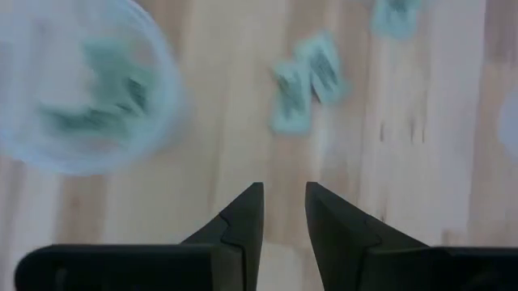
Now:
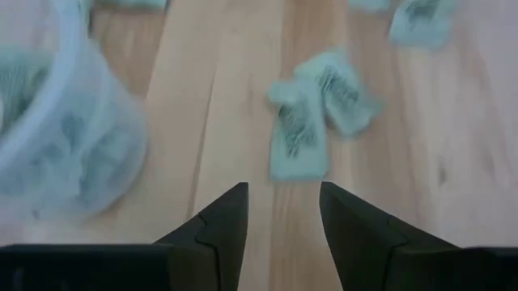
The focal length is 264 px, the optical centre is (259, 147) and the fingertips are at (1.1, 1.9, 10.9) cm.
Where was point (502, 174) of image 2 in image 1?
[420, 137]
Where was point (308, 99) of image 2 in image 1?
[300, 76]
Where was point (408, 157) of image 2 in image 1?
[364, 122]
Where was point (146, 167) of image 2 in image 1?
[184, 120]
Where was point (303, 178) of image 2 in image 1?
[293, 132]
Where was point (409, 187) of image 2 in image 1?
[360, 142]
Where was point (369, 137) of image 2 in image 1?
[340, 106]
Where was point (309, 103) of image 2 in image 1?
[301, 79]
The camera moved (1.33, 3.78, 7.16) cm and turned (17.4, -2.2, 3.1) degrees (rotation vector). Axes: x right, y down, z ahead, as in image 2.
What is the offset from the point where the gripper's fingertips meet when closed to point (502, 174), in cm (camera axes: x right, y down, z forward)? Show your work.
Same point in image 1: (420, 137)
Lens distortion: small
Without the rotation = (420, 137) rotated by (-17.4, 2.2, -3.1) degrees = (441, 210)
Shift in x = 441 - 502 = -61 px
Pixels from centre = 441 - 259 = 182 px
Depth = (focal length * move right - pixels from centre * move ahead) / shift = (264 * 1.33 - 182 * 7.16) / (-61) = (351.12 - 1303.12) / (-61) = -952 / (-61) = 15.6 cm
Right of the camera = (x - centre x) * depth / focal length = (502 - 259) * 15.6 / 264 = 14.4 cm
Down from the camera = (y - centre y) * depth / focal length = (174 - 147) * 15.6 / 264 = 1.6 cm
Offset = (right, down, depth) - fingertips = (14.4, 1.6, 15.6) - (1.1, 1.9, 10.9) = (13.3, -0.3, 4.7) cm
Between the fingers? no
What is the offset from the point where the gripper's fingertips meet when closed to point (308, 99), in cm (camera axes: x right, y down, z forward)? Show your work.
Same point in image 1: (300, 76)
Lens distortion: small
Without the rotation = (300, 76) rotated by (-17.4, 2.2, -3.1) degrees = (307, 155)
Shift in y = 155 - 99 = 56 px
Pixels from centre = 155 - 147 = 8 px
Depth = (focal length * move down - pixels from centre * move ahead) / shift = (264 * 3.78 - 8 * 7.16) / 56 = (997.92 - 57.28) / 56 = 940.64 / 56 = 16.8 cm
Right of the camera = (x - centre x) * depth / focal length = (308 - 259) * 16.8 / 264 = 3.1 cm
Down from the camera = (y - centre y) * depth / focal length = (99 - 147) * 16.8 / 264 = -3.1 cm
Offset = (right, down, depth) - fingertips = (3.1, -3.1, 16.8) - (1.1, 1.9, 10.9) = (2.0, -5.0, 5.9) cm
Between the fingers? no
